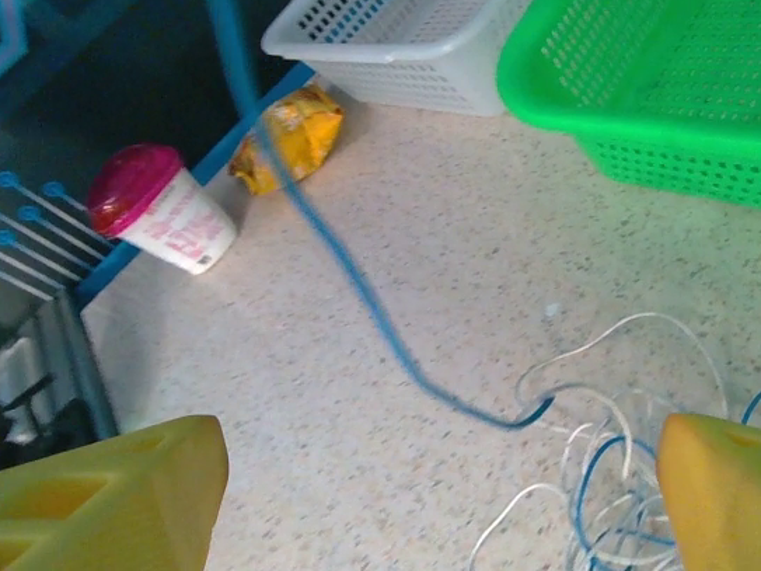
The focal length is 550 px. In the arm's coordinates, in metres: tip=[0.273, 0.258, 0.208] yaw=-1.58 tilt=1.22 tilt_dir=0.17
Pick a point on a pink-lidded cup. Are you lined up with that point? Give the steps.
Pink-lidded cup: at (147, 202)
Going straight down, the gripper lands: below the picture
Offset right in the picture ≈ -0.310 m
Offset up in the picture ≈ 0.282 m
Picture right, in the arm's axes = (cos(yaw), sin(yaw)) = (cos(-1.58), sin(-1.58)) = (-0.009, -1.000)
Picture up, in the arm's axes = (-sin(yaw), cos(yaw)) = (1.000, -0.009)
Move = offset right × picture right + offset up × picture up = -0.310 × (-0.009, -1.000) + 0.282 × (1.000, -0.009) = (0.285, 0.307) m
Goal = tip + move = (0.273, 0.258) + (0.285, 0.307) = (0.558, 0.565) m
Length of the move = √(0.285² + 0.307²) = 0.419 m
Lined up (within 0.02 m)? 0.419 ≥ 0.02, so no
